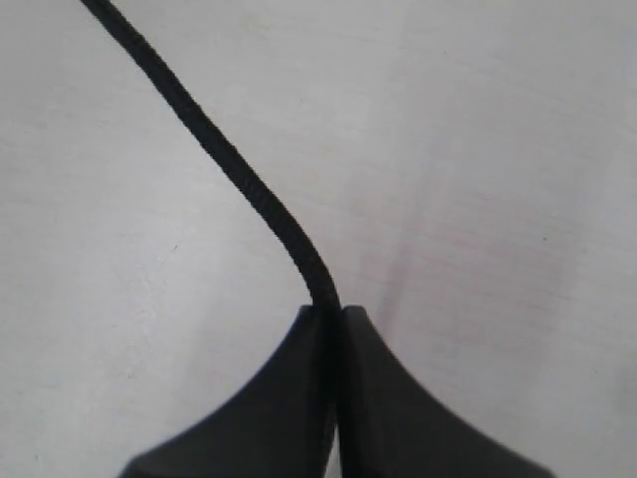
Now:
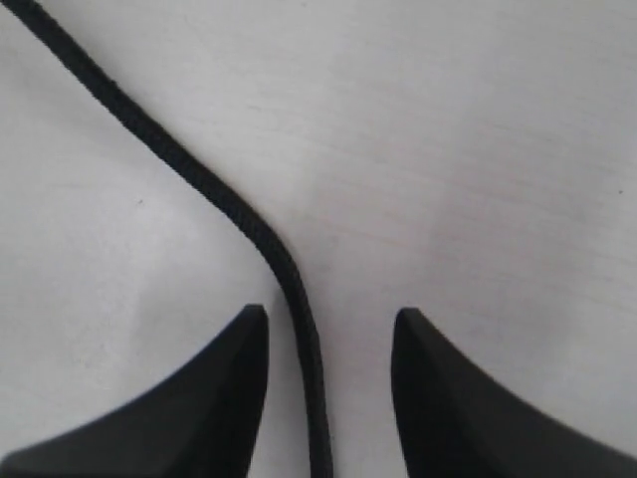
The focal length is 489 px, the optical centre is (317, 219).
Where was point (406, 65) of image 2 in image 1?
[378, 144]
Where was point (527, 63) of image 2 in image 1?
[468, 143]
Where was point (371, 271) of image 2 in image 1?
[354, 301]
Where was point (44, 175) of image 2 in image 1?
[102, 227]
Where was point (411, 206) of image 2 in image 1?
[384, 250]
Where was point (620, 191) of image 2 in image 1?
[543, 239]
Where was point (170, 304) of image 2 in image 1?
[196, 327]
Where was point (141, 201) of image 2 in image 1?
[176, 247]
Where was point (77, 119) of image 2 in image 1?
[129, 184]
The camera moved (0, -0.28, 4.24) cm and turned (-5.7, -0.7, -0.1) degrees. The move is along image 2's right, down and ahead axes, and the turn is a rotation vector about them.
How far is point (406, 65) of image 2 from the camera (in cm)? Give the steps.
Same point in image 1: (378, 144)
Lens distortion: small
With the camera's turn undone = (378, 144) rotated by (5.7, 0.7, 0.1) degrees = (386, 93)
Disparity in y = 93 − 65 = 28 px
Pixels from centre = 93 − 219 = -126 px
Depth = (focal length × move down − pixels from centre × move ahead) ÷ disparity = (489 × (-0.28) − (-126) × 4.24) ÷ 28 = (-136.92 − (-534.24)) ÷ 28 = 397.32 ÷ 28 = 14.2 cm
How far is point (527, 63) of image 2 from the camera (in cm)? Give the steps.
Same point in image 1: (468, 143)
Lens distortion: small
With the camera's turn undone = (468, 143) rotated by (5.7, 0.7, 0.1) degrees = (478, 92)
Disparity in x = 478 − 527 = -49 px
Pixels from centre = 478 − 317 = 161 px
Depth = (focal length × move right − pixels from centre × move ahead) ÷ disparity = (489 × 0 − 161 × 4.24) ÷ (-49) = (0 − 682.64) ÷ (-49) = -682.64 ÷ (-49) = 13.9 cm
